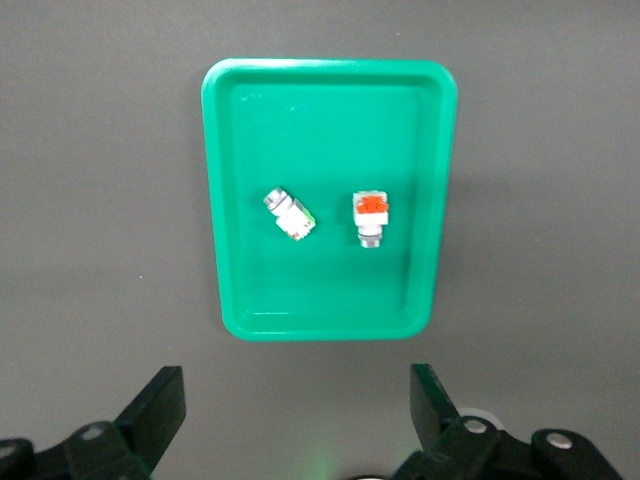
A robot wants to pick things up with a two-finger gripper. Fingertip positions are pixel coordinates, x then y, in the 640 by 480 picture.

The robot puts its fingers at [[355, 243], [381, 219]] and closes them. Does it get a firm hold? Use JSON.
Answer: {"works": false, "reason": "finger_hits_object"}

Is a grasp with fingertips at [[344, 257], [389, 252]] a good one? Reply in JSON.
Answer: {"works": false, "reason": "misses"}

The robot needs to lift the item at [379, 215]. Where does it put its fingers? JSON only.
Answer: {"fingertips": [[344, 217], [391, 215]]}

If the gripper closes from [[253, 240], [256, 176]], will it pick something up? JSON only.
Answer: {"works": false, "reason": "slips"}

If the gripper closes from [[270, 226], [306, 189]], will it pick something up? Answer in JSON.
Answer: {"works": true}

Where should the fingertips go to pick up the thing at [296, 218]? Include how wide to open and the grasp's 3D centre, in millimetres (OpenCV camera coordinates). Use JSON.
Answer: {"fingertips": [[273, 223], [305, 193]], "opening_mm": 52, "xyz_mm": [-40, -42, 457]}

